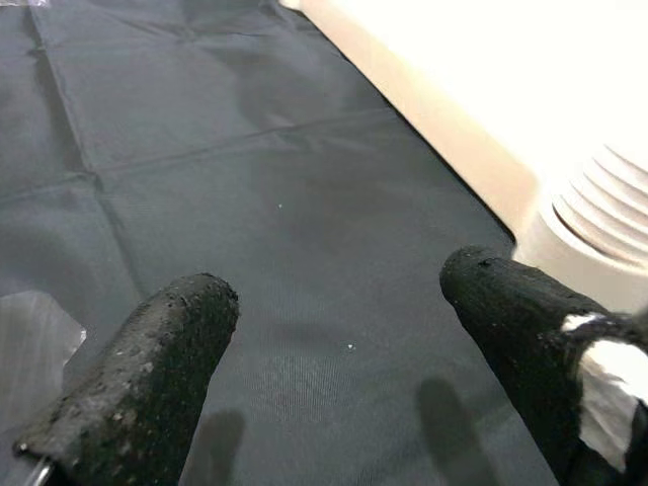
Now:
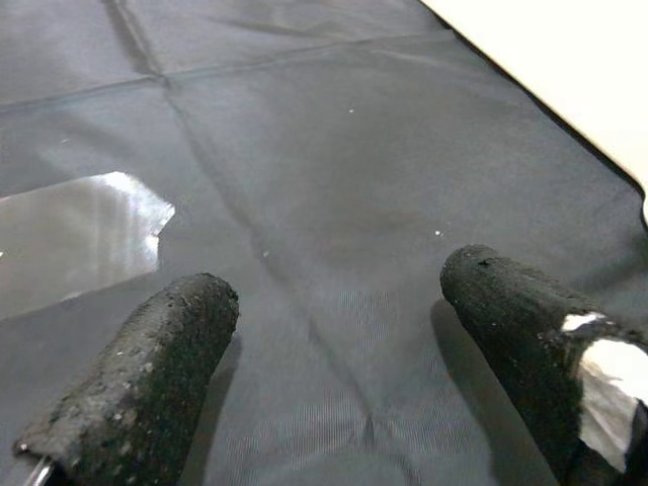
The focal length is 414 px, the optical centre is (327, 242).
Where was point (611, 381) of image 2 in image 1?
on the gripper
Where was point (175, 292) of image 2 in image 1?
on the gripper
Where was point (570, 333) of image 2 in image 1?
on the gripper
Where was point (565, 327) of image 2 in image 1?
on the gripper
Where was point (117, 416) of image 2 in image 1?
on the gripper
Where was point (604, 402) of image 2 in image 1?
on the gripper
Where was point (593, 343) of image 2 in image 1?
on the gripper
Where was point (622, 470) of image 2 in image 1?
on the gripper
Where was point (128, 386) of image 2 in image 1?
on the gripper
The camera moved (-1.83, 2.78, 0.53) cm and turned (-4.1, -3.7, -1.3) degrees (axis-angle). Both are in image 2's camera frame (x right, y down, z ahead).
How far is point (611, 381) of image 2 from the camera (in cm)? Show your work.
Match in image 1: it moves with the camera, so can't triangulate
Depth ≈ 5.6 cm
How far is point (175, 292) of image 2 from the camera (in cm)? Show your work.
Match in image 1: it moves with the camera, so can't triangulate
Depth ≈ 8.2 cm
